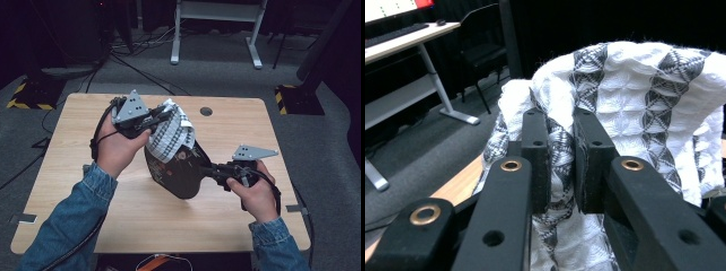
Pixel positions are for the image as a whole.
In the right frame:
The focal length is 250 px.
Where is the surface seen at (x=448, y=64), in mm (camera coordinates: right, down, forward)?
(-864, -642, 2168)

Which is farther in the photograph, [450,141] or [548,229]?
[450,141]

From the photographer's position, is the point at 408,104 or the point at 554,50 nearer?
the point at 554,50

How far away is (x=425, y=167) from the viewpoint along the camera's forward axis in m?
1.582

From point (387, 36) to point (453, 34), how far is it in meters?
0.694

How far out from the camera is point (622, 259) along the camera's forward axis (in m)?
0.065

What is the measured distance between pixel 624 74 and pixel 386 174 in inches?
73.02

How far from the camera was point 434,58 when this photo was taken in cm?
203.8

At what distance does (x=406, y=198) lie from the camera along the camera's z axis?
1.386 m

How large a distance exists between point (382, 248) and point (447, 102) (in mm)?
2123

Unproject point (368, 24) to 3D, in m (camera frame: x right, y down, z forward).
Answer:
(-1.126, -0.710, 1.523)

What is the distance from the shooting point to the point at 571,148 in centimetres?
9.7

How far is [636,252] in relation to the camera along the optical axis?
59 mm

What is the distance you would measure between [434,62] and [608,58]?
7.354 feet

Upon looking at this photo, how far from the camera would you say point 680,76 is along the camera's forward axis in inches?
3.94

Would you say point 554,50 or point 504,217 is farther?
point 554,50

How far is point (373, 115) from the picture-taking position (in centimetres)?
163.1
